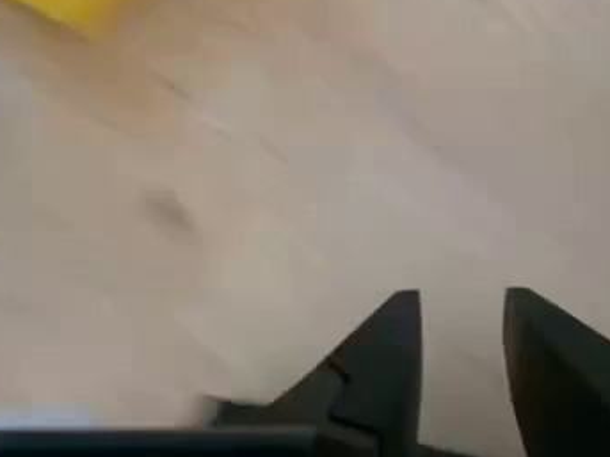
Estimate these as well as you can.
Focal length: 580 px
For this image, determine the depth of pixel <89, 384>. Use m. Close to 0.205 m.
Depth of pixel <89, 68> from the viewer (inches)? The depth is 9.4 in.
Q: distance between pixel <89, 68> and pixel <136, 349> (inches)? 4.4 in
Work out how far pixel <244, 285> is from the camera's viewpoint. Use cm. Roughly 19.7 cm from the viewpoint.
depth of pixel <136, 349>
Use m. 0.204 m, roughly.
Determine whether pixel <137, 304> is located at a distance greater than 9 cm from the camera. Yes.
